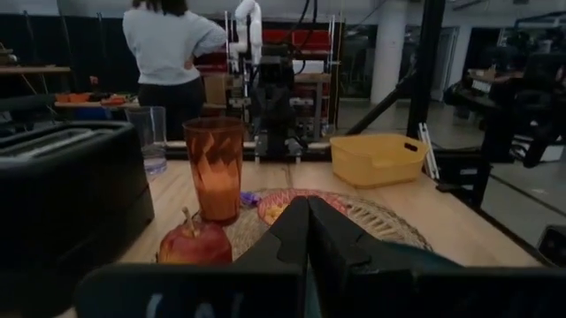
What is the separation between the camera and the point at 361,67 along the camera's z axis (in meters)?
5.328

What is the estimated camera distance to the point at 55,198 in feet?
0.944

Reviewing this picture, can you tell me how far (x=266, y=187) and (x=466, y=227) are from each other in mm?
362

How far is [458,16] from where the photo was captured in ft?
16.563

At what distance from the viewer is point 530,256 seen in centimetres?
39.0

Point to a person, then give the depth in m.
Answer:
(168, 44), 1.927 m

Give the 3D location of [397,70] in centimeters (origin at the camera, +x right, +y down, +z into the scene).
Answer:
(208.8, -169.8, 528.5)

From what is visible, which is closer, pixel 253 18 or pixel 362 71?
pixel 253 18

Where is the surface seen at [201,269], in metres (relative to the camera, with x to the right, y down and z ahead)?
(-0.010, 0.013, 0.035)

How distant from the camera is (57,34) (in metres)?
3.867

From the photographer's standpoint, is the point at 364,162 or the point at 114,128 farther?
the point at 364,162

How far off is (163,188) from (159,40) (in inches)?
66.74

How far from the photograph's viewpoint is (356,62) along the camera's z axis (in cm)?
530.1

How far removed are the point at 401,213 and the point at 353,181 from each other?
0.427ft

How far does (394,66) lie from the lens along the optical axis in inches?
207.55

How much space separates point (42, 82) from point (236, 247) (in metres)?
4.159

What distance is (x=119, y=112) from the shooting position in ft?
8.951

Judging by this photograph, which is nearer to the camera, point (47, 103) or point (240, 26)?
point (240, 26)
